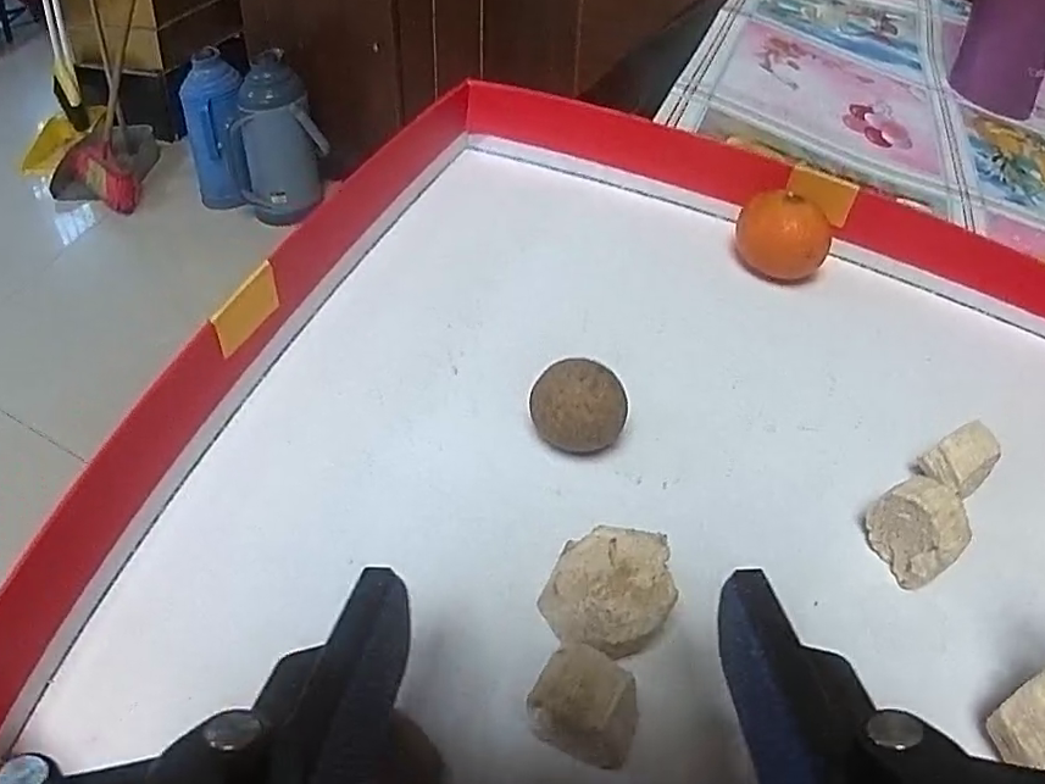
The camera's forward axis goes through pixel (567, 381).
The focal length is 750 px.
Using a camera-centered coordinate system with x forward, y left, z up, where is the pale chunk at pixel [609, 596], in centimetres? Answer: (14.3, -0.9, -4.0)
